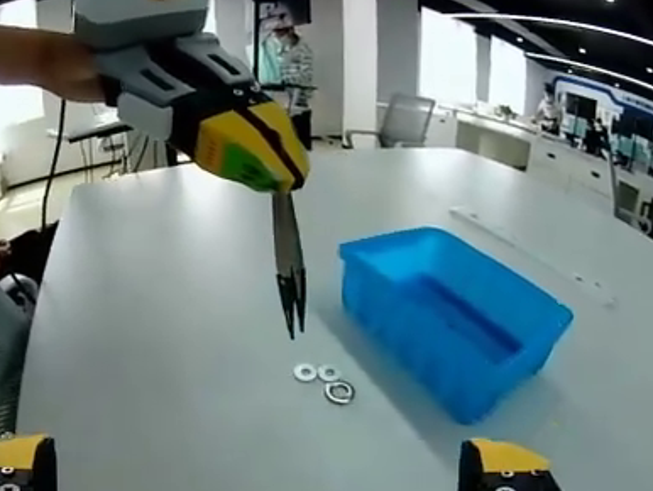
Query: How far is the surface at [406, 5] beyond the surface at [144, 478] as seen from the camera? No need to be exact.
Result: 3.68 metres
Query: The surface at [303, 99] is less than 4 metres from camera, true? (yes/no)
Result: yes
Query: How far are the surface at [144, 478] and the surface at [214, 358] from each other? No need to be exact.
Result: 0.10 metres
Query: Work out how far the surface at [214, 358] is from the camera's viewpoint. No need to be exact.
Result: 0.23 metres
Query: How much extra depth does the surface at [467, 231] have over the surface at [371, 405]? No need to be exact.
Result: 0.28 metres
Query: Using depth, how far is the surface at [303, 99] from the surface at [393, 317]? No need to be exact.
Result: 2.52 metres
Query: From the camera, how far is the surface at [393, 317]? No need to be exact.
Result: 0.25 metres
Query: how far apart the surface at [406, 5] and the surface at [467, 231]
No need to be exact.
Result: 4.64 metres
